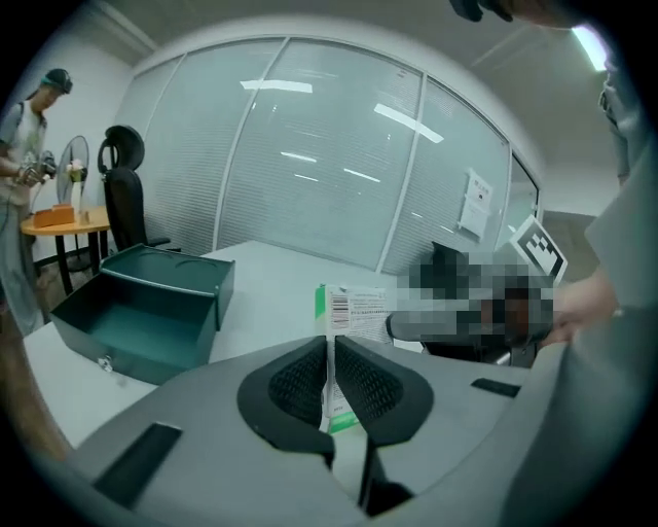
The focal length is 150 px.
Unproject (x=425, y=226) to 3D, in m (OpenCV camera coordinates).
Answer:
(0.700, -0.259, 1.018)

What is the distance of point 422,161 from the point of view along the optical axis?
89.5cm

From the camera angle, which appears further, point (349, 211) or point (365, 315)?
point (349, 211)

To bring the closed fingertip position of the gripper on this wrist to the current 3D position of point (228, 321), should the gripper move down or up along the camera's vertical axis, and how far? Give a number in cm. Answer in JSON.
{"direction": "down", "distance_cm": 6.4}

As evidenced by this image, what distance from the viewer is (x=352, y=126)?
2.688 ft

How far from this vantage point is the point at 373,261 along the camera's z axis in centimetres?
105.4

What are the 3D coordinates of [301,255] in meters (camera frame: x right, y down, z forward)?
(-0.167, -0.039, 0.929)

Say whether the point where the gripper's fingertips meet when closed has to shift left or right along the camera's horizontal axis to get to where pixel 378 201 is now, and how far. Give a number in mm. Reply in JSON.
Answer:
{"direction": "right", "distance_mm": 317}

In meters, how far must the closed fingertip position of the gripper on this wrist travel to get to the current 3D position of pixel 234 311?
0.29

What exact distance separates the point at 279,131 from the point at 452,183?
4.302ft

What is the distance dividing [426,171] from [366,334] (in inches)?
49.38

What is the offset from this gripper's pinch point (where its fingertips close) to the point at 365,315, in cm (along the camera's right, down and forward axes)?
(2.3, -0.8, 1.8)

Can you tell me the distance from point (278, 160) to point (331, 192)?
1.341 feet

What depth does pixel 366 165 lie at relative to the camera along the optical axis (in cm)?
89.5

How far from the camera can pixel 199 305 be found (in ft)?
0.66

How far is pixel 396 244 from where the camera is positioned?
1.04m

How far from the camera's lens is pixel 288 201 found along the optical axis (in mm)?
934

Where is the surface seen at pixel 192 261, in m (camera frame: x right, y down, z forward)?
(-0.302, -0.001, 0.279)

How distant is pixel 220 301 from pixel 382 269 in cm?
101.5

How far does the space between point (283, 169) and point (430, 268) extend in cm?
115.7

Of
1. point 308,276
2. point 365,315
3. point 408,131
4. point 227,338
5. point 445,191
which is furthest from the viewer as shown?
point 445,191

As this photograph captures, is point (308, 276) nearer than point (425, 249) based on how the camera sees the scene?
Yes

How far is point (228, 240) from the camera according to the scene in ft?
3.20

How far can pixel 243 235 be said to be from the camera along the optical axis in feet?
3.19

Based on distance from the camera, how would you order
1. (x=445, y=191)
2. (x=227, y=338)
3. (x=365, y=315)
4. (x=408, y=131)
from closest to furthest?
(x=365, y=315) < (x=227, y=338) < (x=408, y=131) < (x=445, y=191)

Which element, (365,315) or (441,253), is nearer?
(365,315)

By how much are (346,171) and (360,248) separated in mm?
511
